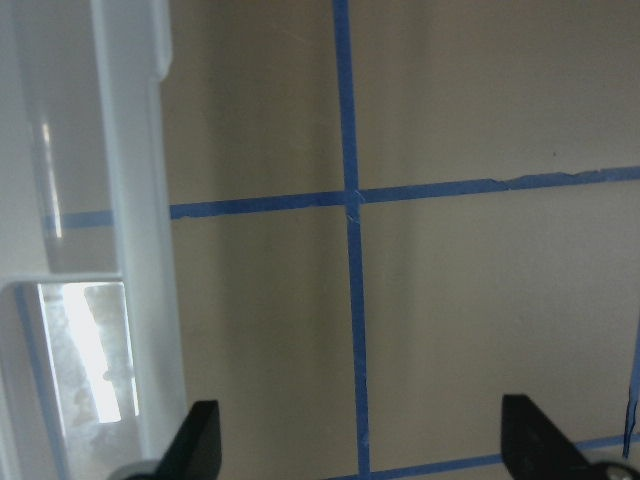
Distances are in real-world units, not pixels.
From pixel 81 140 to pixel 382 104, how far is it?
0.649 ft

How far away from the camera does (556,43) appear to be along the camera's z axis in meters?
0.32

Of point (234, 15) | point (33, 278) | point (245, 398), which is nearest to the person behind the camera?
point (234, 15)

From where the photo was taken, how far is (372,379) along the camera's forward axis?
368 mm

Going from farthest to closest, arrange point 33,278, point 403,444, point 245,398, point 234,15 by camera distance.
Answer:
point 403,444, point 245,398, point 33,278, point 234,15

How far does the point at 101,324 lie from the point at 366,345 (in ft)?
0.64

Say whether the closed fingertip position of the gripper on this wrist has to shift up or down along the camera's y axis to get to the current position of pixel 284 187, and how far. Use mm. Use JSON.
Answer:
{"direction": "up", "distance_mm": 94}

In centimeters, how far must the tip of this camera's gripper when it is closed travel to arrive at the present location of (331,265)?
18.4

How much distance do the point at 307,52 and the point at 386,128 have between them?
7.2 centimetres

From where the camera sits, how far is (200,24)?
0.946 ft

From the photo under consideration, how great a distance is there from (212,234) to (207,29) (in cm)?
13.2

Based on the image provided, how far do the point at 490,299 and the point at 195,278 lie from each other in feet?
0.73

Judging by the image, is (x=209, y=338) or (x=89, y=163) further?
(x=209, y=338)

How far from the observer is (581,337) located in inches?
14.99

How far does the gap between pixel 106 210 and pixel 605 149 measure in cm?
35.7

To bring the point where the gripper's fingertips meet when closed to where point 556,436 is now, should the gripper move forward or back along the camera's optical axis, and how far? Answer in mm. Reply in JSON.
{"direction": "back", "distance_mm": 43}

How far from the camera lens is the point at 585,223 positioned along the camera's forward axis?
354 millimetres

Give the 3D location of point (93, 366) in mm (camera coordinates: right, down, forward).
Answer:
(-166, 92, 338)

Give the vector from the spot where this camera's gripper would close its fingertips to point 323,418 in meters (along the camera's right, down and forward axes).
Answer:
(-0.011, 0.085, 0.213)

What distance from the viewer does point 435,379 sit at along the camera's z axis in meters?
0.38

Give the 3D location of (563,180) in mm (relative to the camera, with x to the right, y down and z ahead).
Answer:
(178, -44, 343)

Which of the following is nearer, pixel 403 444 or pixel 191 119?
pixel 191 119

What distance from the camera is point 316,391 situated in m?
0.37

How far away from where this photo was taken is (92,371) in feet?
1.11

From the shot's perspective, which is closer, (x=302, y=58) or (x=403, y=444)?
(x=302, y=58)

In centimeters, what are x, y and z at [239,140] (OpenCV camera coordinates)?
(-5.5, -6.6, 30.9)

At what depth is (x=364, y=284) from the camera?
13.64 inches
